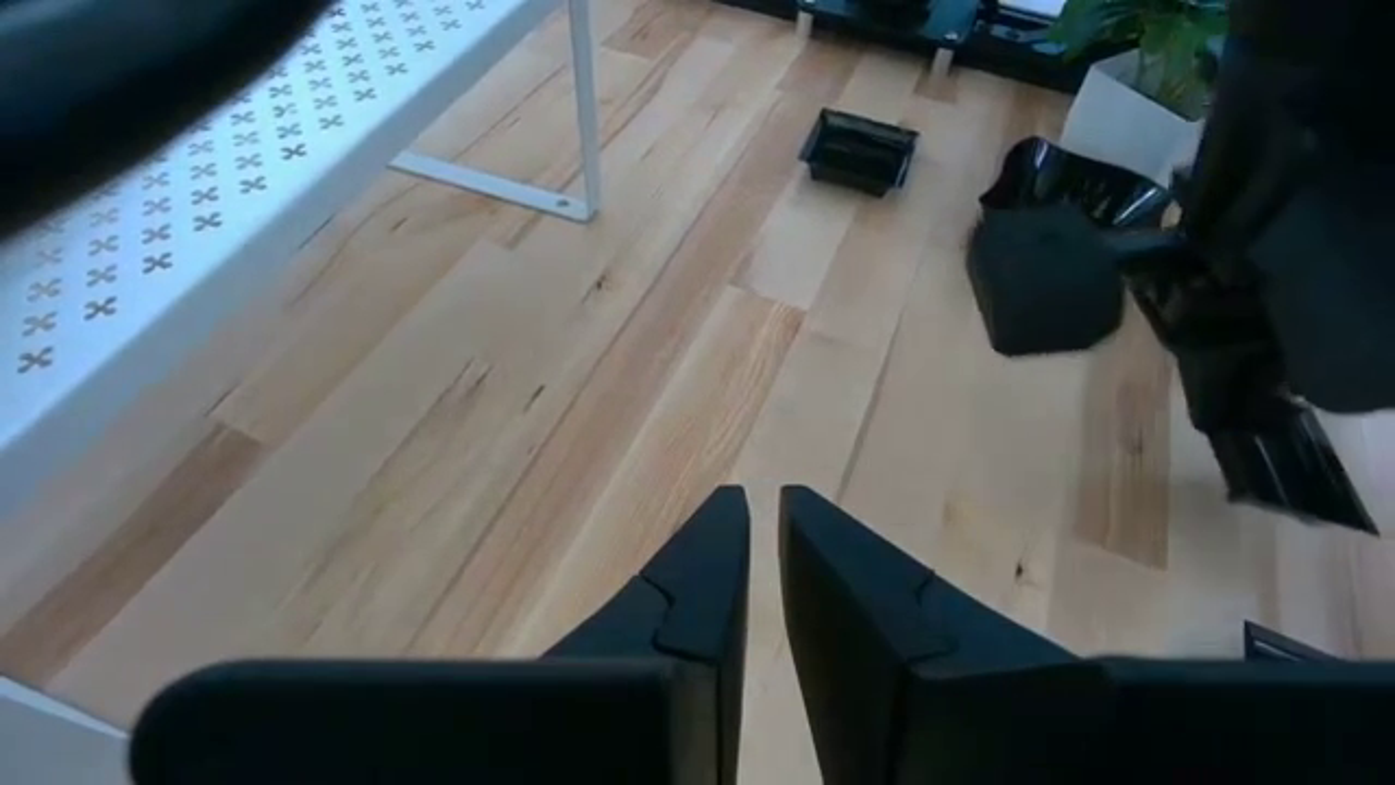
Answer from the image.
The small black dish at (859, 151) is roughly 63 mm across.
